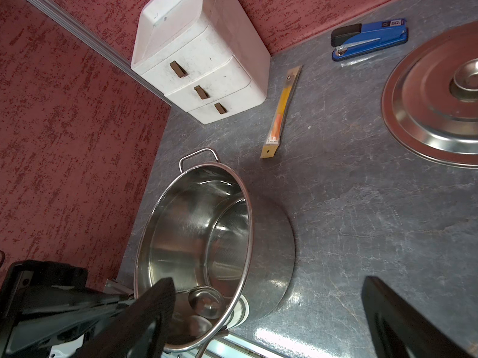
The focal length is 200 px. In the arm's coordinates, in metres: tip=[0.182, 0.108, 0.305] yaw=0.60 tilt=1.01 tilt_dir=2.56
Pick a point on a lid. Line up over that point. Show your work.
Lid: at (469, 103)
Going straight down, the gripper lands at: (360, 282)
Gap right in the image: about 0.205 m
Gap up in the image: about 0.239 m
Image right, in the arm's axes = (cos(yaw), sin(yaw)) = (cos(0.60), sin(0.60)) = (0.825, 0.565)
Image up, in the arm's axes = (-sin(yaw), cos(yaw)) = (-0.565, 0.825)
Move = gap right * image right + gap up * image up = 0.205 * (0.825, 0.565) + 0.239 * (-0.565, 0.825) = (0.034, 0.313) m
Goal = tip + move = (0.182, 0.108) + (0.034, 0.313) = (0.216, 0.421) m
Length of the move = sqrt(0.034^2 + 0.313^2) = 0.315 m
Already lined up (within 0.02 m)? 0.315 >= 0.02, so no
